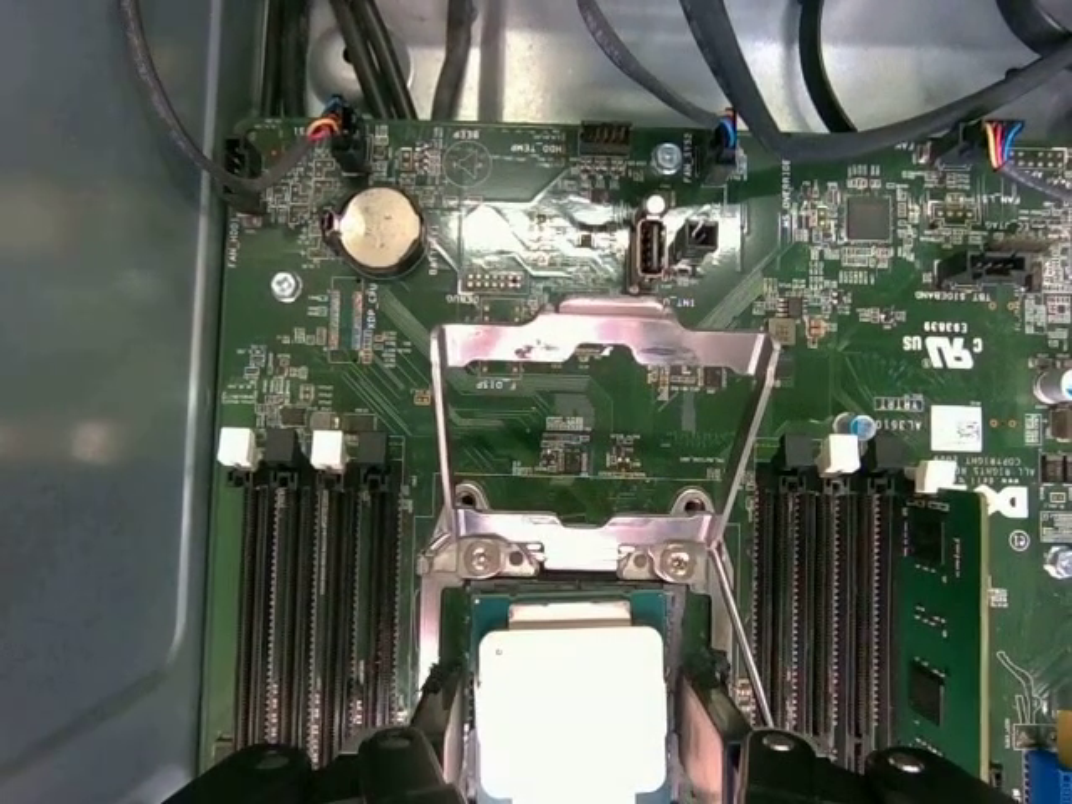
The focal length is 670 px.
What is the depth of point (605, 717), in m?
0.145
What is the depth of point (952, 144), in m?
0.162
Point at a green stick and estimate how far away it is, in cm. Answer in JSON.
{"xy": [930, 637], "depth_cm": 14.4}
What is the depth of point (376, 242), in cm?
16.1
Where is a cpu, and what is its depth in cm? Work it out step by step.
Location: (572, 706)
Edges: (476, 715), (665, 715)
Size in pixels = 665 - 476 = 189 px
Physical size ≈ 4.2 cm
Distance = focal length × physical size / size in pixels = 670 × 4.2 / 189 = 14.9 cm
